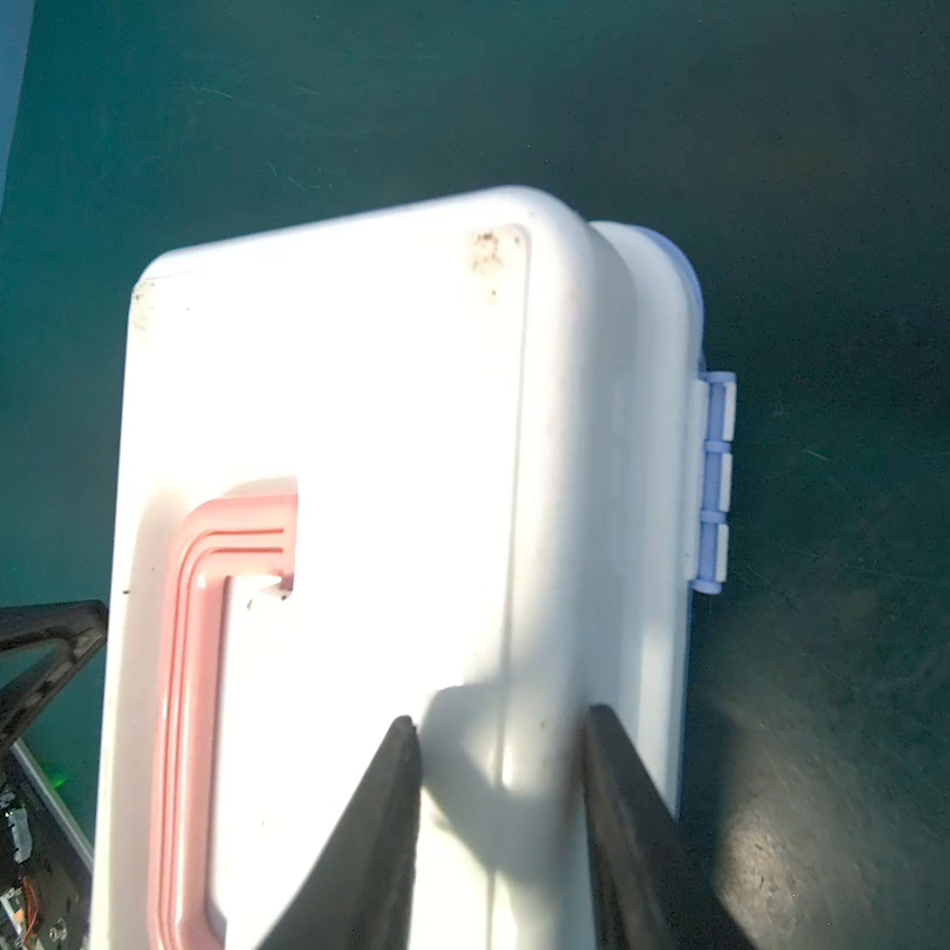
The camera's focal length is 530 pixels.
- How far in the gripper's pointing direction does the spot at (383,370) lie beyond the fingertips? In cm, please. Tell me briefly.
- Roughly 3.5 centimetres ahead of the tips.
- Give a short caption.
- Gripper over a white plastic case
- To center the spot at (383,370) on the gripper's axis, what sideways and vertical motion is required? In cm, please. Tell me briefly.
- Slide 1.8 centimetres to the left and 5.5 centimetres up.
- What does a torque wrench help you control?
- It helps you control how tightly a bolt or nut is fastened.
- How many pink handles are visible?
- Just one
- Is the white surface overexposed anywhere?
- Yes, much of it is washed out
